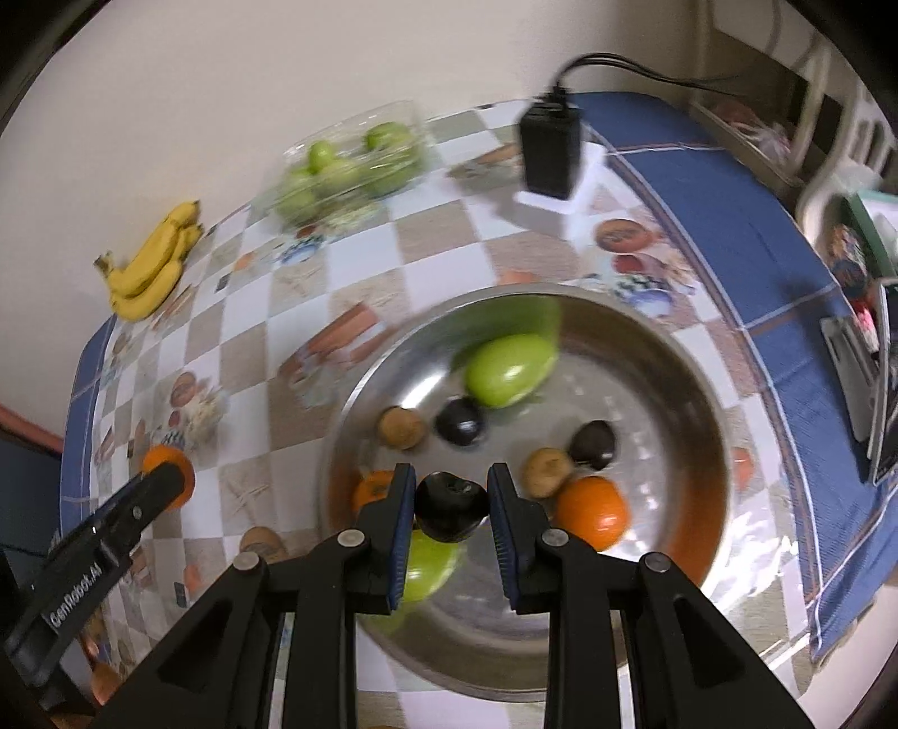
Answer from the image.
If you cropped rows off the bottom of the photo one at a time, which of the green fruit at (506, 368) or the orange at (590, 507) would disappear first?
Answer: the orange
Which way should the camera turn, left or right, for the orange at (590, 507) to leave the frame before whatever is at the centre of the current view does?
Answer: left
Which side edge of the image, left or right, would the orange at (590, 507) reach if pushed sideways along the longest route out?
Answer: left
